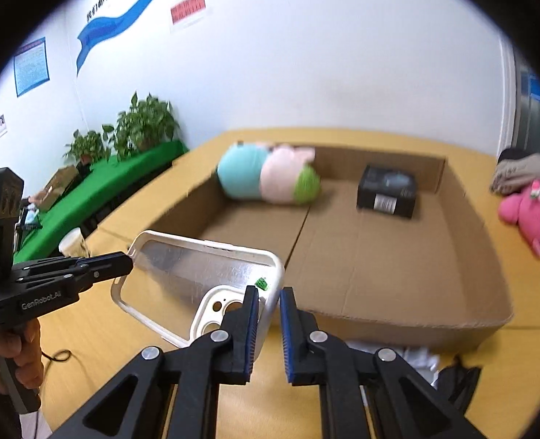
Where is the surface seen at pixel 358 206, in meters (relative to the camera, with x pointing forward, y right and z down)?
(0.365, 0.152, -0.023)

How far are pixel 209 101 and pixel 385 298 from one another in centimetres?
113.3

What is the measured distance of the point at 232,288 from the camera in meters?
0.126

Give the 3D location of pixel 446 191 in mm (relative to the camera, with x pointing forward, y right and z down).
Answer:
(328, 336, -60)

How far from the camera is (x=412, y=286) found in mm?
229

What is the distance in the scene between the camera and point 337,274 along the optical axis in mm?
269

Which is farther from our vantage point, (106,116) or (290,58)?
(106,116)

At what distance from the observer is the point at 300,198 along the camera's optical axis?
37.5cm

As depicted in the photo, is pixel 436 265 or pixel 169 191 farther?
pixel 169 191

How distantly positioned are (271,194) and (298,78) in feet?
2.235

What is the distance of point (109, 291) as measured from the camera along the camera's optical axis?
0.303m

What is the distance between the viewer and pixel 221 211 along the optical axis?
0.428 m

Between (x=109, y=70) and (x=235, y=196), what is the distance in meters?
1.672

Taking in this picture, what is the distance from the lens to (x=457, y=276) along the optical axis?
0.728ft

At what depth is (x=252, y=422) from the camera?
14.4 centimetres

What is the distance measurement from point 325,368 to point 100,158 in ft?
7.440

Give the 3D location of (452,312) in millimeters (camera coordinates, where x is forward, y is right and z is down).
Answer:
(185, 222, 107)

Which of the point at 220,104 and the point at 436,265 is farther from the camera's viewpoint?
the point at 220,104

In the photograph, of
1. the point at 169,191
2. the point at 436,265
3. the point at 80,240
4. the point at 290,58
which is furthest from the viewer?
the point at 290,58

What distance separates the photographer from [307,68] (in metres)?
0.747

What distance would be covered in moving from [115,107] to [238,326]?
1892mm

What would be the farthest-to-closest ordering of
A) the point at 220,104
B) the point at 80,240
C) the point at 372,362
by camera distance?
the point at 220,104 > the point at 80,240 > the point at 372,362

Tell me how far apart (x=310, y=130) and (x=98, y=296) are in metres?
0.890
